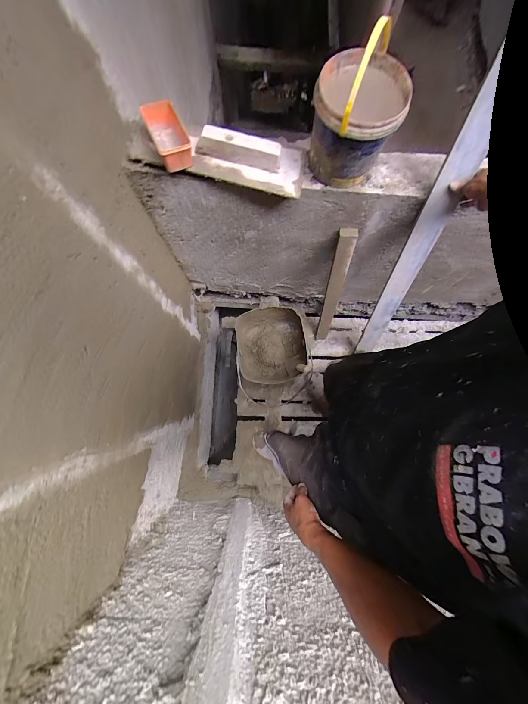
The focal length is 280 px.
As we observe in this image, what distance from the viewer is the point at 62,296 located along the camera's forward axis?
533 millimetres

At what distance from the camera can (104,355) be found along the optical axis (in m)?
0.697

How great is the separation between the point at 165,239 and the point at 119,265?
334 mm

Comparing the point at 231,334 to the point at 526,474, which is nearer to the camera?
the point at 526,474

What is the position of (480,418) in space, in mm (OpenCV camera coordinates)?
(150, 46, 192)

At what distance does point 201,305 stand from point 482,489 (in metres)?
1.534

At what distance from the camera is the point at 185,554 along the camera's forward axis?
0.907 meters

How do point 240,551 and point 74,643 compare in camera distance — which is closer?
point 74,643

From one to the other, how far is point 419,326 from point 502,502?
1447 millimetres

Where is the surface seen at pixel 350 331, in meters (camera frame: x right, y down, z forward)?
(0.456, -0.105, 1.456)

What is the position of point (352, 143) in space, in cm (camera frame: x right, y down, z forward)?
(20.2, -47.6, 63.3)

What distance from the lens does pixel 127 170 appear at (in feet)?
2.365

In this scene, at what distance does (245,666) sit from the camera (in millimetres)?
529

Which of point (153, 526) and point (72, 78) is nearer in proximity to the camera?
point (72, 78)

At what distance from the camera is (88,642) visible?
56.9cm

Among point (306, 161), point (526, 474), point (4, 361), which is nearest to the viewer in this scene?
point (526, 474)

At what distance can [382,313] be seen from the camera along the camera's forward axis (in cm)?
111.0

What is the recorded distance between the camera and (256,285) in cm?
136.1

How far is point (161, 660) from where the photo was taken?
0.539 metres

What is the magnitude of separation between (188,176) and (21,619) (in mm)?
981

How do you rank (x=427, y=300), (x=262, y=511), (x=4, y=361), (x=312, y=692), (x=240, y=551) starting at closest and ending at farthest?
1. (x=4, y=361)
2. (x=312, y=692)
3. (x=240, y=551)
4. (x=262, y=511)
5. (x=427, y=300)

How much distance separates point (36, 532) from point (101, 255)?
1.864ft

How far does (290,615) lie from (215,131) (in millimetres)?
1184
